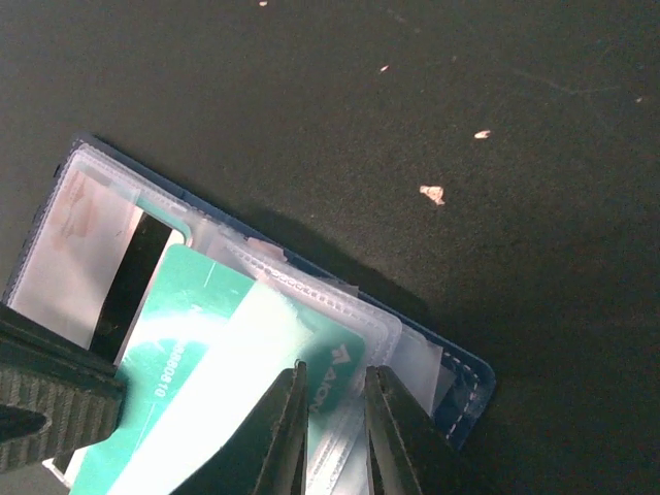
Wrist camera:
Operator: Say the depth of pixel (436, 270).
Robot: 99 millimetres
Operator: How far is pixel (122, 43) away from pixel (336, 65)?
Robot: 86 millimetres
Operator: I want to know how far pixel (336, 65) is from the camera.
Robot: 113 millimetres
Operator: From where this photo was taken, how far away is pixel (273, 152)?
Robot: 119 millimetres
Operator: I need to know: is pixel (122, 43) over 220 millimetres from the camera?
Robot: no
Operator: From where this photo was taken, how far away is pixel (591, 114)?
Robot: 89 millimetres
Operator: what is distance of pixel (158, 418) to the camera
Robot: 105 millimetres
